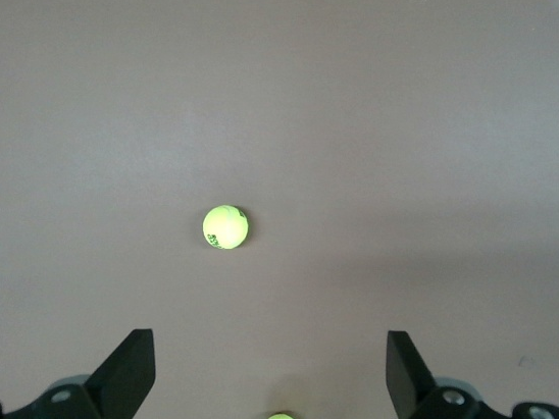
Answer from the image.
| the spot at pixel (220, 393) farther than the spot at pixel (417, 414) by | 56.7 cm. |
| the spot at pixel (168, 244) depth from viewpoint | 65.6 cm. |
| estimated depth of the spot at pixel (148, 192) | 65.0 cm. |
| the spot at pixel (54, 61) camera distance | 63.7 cm. |
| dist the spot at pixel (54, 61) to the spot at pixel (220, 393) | 60.7 cm. |
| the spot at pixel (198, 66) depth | 63.1 cm. |
